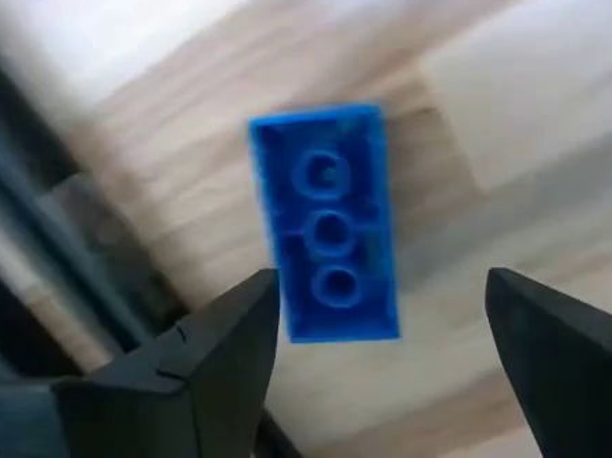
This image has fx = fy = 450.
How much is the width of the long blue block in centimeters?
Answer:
3
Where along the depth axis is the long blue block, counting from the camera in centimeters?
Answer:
13
